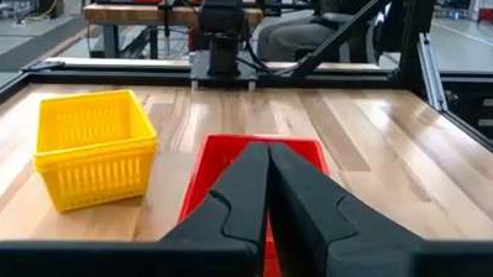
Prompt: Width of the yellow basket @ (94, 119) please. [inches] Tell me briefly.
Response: Somewhere near 4.5 inches.

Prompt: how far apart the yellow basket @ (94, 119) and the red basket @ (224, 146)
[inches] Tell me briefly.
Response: Best guess: 8.0 inches.

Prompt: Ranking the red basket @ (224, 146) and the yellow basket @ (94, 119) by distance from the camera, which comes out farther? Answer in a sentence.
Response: The yellow basket is further away.

